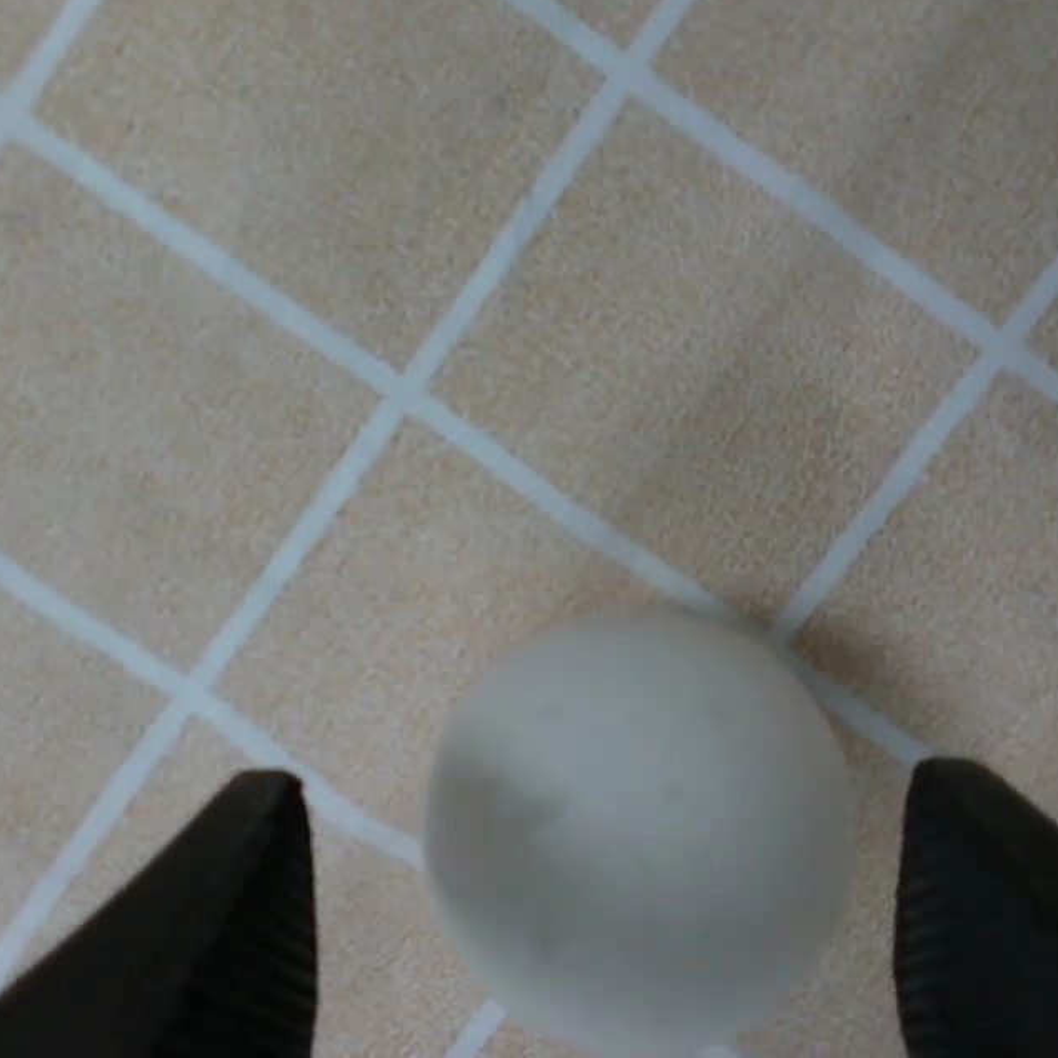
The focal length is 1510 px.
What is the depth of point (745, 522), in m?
0.16
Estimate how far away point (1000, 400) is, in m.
0.15
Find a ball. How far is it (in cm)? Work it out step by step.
Pixel: (637, 835)
Opposite edges: (424, 834), (853, 834)
Span in the image = 853 - 424 = 429 px
Physical span ~ 4.0 cm
Distance from the camera = focal length * physical span / span in the image = 1510 * 4.0 / 429 = 14.1 cm
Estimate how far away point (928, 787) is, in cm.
10.9
